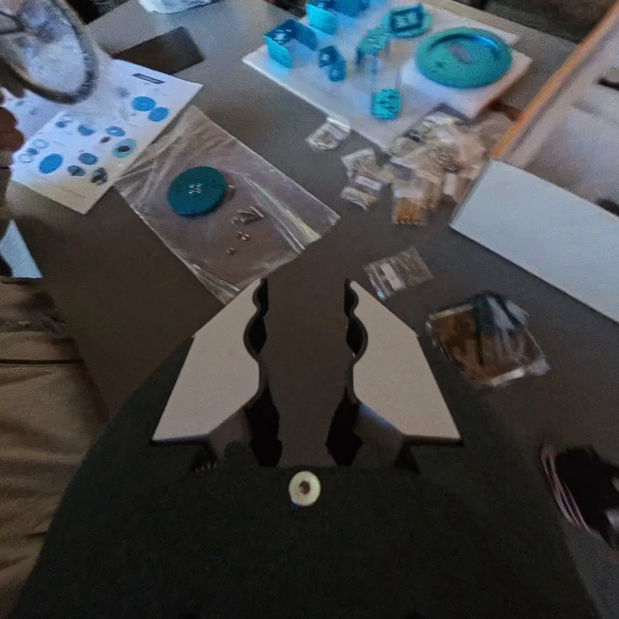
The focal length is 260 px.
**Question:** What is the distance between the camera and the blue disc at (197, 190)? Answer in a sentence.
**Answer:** I'd say 34.6 cm.

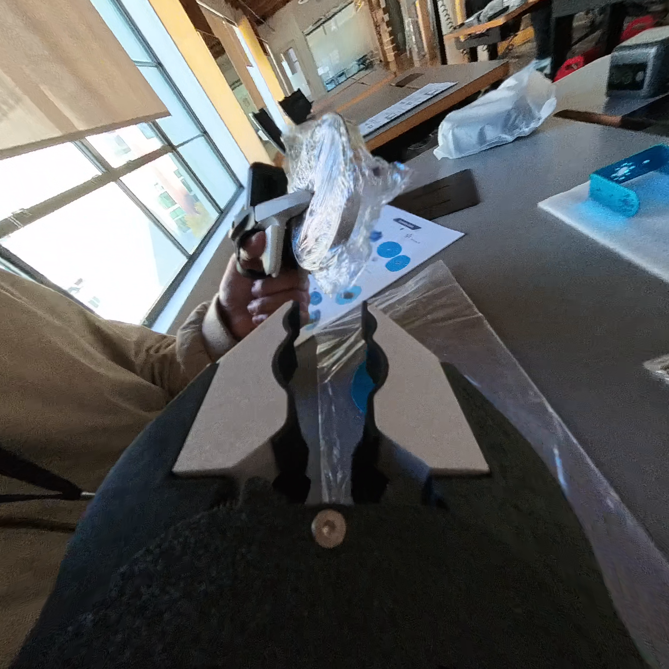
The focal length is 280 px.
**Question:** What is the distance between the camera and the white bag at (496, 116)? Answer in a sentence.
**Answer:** I'd say 45.1 cm.

